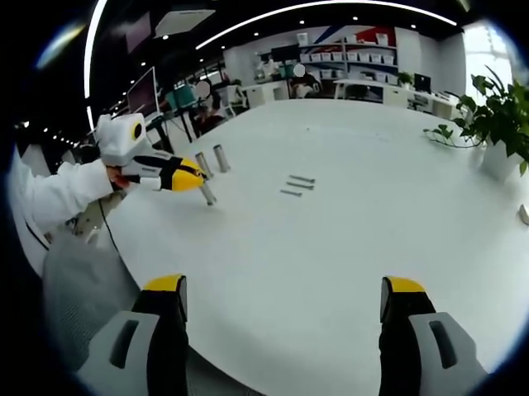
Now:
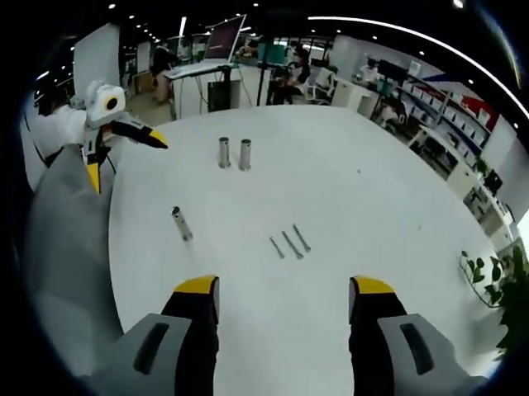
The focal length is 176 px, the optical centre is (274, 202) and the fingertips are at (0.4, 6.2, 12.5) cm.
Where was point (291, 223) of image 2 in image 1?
[288, 175]
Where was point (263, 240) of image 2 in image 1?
[277, 193]
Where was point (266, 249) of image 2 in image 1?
[283, 196]
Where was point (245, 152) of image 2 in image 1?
[220, 155]
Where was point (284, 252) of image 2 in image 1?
[298, 191]
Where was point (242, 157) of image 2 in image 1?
[220, 161]
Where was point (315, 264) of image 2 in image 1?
[324, 186]
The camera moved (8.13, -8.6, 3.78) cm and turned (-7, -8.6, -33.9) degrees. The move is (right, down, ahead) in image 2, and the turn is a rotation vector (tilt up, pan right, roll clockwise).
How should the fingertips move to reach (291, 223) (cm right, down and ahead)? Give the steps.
Match in image 1: (288, 175)
Lens distortion: small
With the camera's turn undone = (288, 175) rotated by (7, 8.6, 33.9) degrees = (334, 174)
Disparity in y = 174 - 223 = -49 px
Pixels from centre = 174 - 202 = -28 px
Depth = (focal length × move down - pixels from centre × move ahead) / disparity = (176 × (-8.6) - (-28) × 3.78) / (-49) = (-1513.6 - (-105.84)) / (-49) = -1407.76 / (-49) = 28.7 cm
Right of the camera = (x - centre x) × depth / focal length = (291 - 274) × 28.7 / 176 = 2.8 cm
Down from the camera = (y - centre y) × depth / focal length = (223 - 202) × 28.7 / 176 = 3.4 cm
From the fingertips = (right, down, depth) - fingertips = (2.8, 3.4, 28.7) - (0.4, 6.2, 12.5) = (2.4, -2.8, 16.2) cm
Would closing now pinch that exact spot? no
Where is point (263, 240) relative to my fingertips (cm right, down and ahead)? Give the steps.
Match in image 1: (277, 193)
Lens distortion: small
With the camera's turn undone = (277, 193) rotated by (7, 8.6, 33.9) degrees = (313, 183)
Disparity in y = 183 - 240 = -57 px
Pixels from centre = 183 - 202 = -19 px
Depth = (focal length × move down - pixels from centre × move ahead) / disparity = (176 × (-8.6) - (-19) × 3.78) / (-57) = (-1513.6 - (-71.82)) / (-57) = -1441.78 / (-57) = 25.3 cm
Right of the camera = (x - centre x) × depth / focal length = (263 - 274) × 25.3 / 176 = -1.6 cm
Down from the camera = (y - centre y) × depth / focal length = (240 - 202) × 25.3 / 176 = 5.5 cm
From the fingertips = (right, down, depth) - fingertips = (-1.6, 5.5, 25.3) - (0.4, 6.2, 12.5) = (-2.0, -0.7, 12.8) cm
Would closing now pinch that exact spot? no
